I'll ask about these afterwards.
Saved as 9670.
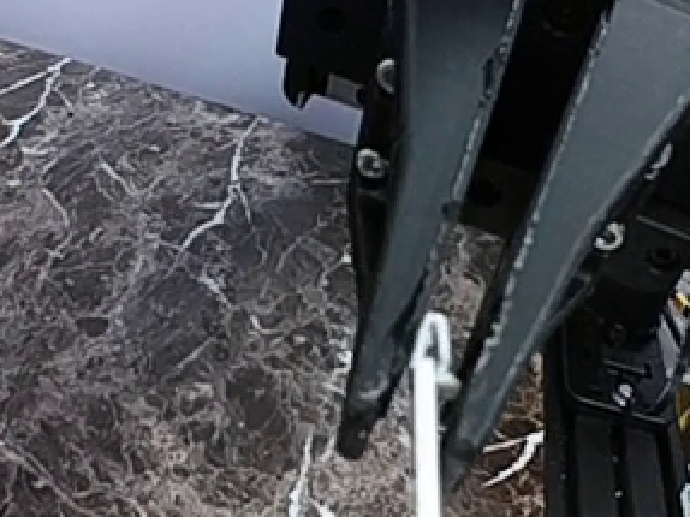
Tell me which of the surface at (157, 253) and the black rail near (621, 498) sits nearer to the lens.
It's the black rail near (621, 498).
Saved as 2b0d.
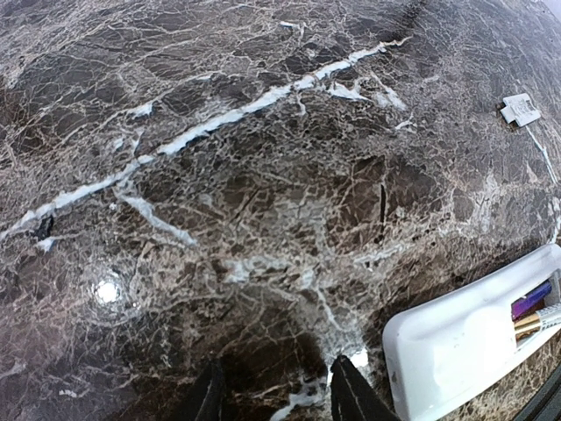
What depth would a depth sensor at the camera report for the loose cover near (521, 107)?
I'd say 6.5 inches.
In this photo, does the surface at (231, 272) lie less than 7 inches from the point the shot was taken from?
yes
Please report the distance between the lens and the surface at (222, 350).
I'd say 3.9 inches.
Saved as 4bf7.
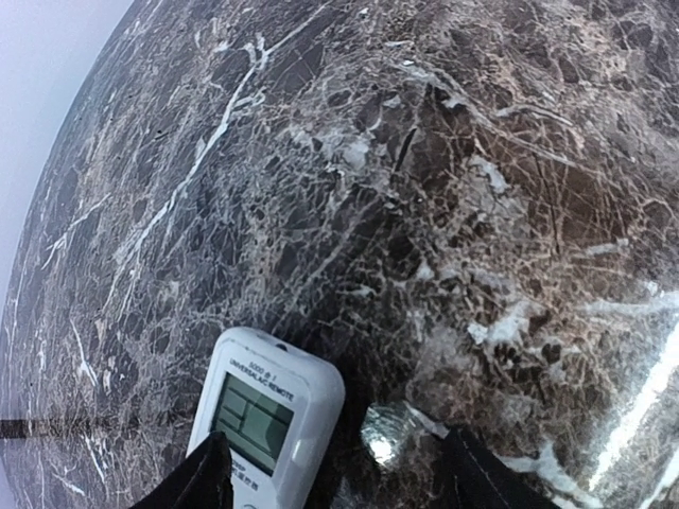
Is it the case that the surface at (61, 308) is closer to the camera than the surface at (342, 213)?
no
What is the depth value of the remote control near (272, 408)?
Maybe 4.0 inches.
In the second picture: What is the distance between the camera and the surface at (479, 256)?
Approximately 4.9 inches.
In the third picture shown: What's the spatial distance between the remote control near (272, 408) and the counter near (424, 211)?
3.1 inches
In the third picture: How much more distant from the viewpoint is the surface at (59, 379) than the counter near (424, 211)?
I'd say 4.9 inches.
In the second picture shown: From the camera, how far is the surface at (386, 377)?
The depth is 4.1 inches.
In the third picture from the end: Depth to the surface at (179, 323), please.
It's about 16.9 inches away.
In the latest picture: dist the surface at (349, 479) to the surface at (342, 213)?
The distance is about 3.7 inches.
